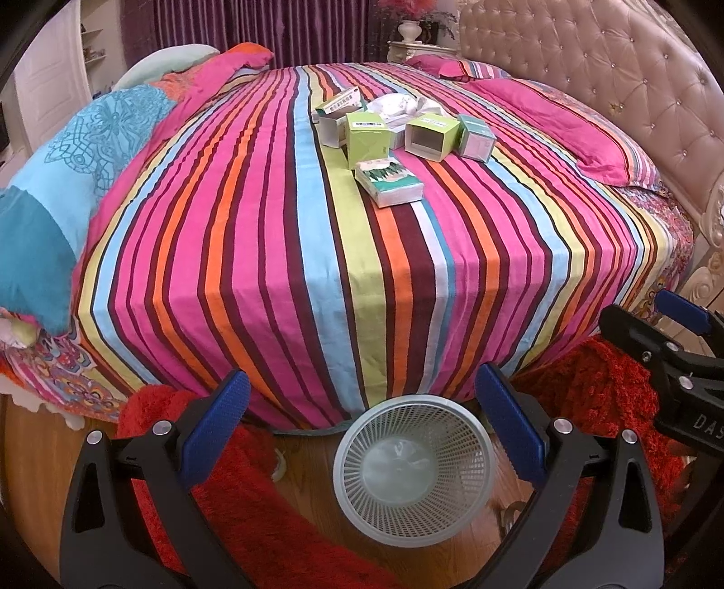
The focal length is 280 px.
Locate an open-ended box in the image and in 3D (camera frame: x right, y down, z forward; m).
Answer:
[430, 136], at (0.092, -0.211, 0.320)

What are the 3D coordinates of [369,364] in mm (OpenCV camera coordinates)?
(9, 80, 312)

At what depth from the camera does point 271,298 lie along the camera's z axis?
0.766ft

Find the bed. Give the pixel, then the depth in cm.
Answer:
[290,254], 24.3 cm

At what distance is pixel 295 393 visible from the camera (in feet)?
1.076

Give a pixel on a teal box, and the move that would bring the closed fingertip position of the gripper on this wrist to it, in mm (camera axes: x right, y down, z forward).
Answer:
(476, 137), offset (164, -259, 195)

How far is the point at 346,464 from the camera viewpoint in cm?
37.9

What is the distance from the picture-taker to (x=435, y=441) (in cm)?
50.6

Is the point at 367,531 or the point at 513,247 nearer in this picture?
the point at 513,247

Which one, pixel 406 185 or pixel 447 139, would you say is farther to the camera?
pixel 447 139

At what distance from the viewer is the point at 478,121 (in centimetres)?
35.2

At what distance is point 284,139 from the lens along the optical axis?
38.6cm

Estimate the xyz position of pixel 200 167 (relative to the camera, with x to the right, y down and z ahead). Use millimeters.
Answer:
(-250, -198, 346)

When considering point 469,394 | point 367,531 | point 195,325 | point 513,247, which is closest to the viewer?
point 195,325

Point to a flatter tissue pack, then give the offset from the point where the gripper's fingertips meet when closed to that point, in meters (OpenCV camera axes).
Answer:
(389,181), offset (0.029, -0.148, 0.131)

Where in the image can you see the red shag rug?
(272,521)

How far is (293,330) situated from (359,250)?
0.095 m

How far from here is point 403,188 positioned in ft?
0.851

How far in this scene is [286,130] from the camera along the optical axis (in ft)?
1.360

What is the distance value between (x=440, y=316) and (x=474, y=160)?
0.837 feet

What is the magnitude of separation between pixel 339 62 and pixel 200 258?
2885mm

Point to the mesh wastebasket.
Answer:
(414, 467)

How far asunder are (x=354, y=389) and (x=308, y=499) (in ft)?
1.221
